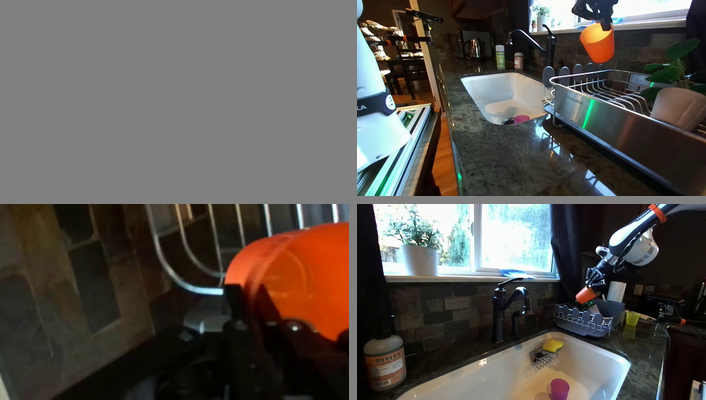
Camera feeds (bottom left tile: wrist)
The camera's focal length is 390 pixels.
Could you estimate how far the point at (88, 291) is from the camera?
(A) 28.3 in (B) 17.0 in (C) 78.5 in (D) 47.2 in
B
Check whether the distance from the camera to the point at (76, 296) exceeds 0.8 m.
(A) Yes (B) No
B
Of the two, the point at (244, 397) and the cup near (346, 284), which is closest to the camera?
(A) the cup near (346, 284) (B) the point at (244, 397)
B
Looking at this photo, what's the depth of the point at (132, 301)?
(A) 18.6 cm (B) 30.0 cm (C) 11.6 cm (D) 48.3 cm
D
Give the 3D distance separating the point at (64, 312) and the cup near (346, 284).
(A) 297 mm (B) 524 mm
A
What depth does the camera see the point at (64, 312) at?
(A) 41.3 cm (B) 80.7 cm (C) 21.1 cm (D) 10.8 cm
A
